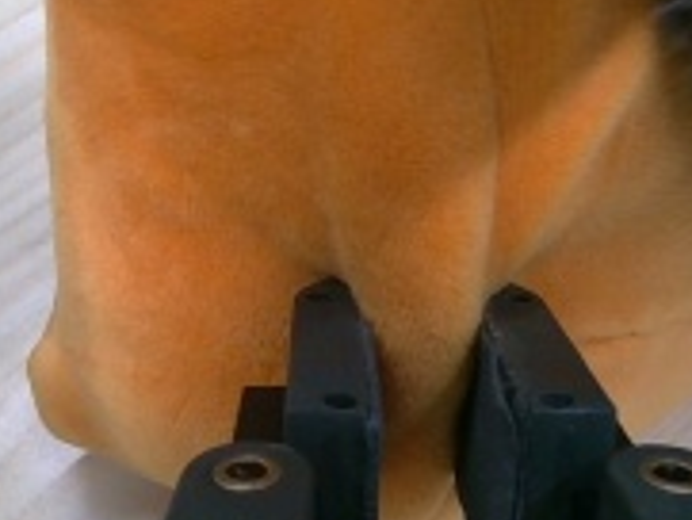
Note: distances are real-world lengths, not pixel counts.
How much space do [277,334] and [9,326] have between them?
0.094 m

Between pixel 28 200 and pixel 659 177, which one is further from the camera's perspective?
pixel 28 200

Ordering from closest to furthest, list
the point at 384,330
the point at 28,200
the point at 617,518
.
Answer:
the point at 617,518 → the point at 384,330 → the point at 28,200

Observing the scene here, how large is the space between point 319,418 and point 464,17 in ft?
0.165

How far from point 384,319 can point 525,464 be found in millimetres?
24

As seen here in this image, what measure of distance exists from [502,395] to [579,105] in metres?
0.040

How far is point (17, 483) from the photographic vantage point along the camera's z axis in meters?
0.152

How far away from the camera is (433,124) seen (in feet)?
0.327

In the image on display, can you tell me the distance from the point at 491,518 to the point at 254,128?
0.184 ft

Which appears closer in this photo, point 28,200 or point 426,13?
point 426,13

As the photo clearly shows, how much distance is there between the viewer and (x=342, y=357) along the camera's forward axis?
84mm

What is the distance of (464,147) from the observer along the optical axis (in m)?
0.101

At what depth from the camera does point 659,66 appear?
0.103 m

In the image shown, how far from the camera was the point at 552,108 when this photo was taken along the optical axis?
10.2 centimetres

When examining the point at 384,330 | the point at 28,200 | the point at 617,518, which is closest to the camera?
the point at 617,518

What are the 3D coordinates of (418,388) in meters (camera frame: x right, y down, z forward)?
(0.008, 0.015, 0.095)

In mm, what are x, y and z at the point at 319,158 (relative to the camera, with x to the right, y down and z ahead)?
(-3, -11, 95)

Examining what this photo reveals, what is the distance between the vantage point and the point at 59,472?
0.504ft

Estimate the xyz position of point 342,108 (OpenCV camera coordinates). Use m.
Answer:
(0.000, -0.018, 0.101)

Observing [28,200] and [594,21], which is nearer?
[594,21]

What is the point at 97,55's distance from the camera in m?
0.091

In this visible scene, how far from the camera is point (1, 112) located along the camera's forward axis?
21.0 cm
